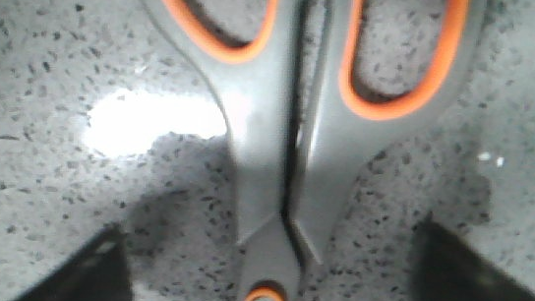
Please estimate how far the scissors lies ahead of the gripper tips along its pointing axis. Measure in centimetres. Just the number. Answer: 0.9
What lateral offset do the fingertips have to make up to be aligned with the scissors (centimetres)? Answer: 0.5 to the right
